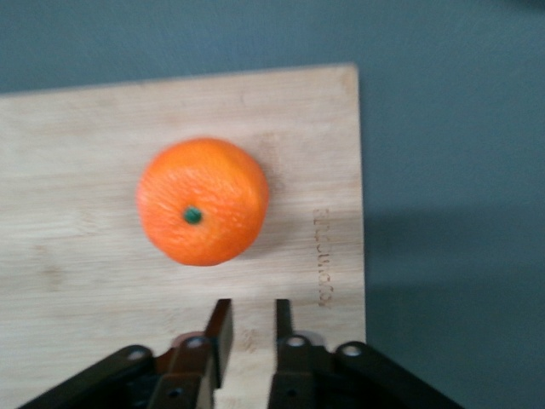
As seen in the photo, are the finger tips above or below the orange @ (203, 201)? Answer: below
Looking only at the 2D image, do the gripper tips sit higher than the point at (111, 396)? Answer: yes
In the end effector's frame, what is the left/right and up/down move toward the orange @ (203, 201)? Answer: 0.023 metres to the left, 0.066 metres up
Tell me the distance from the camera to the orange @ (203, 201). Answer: roughly 0.155 metres
